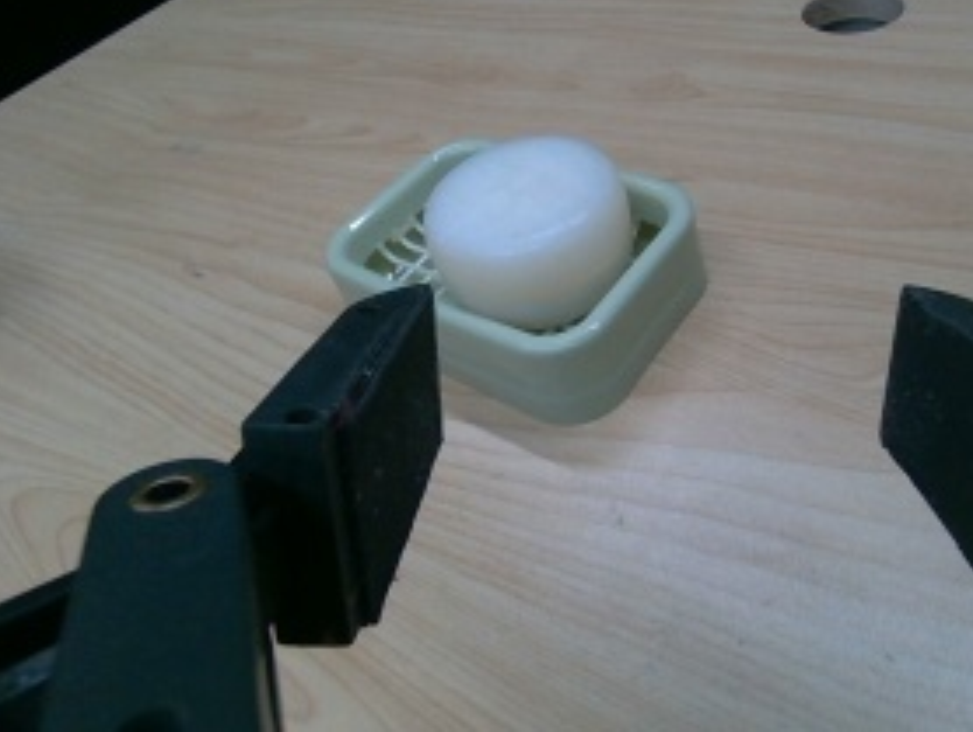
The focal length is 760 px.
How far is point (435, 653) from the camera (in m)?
0.197
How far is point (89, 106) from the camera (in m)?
0.501
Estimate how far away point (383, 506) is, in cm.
8.0
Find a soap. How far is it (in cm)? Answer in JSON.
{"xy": [530, 232], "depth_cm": 22.5}
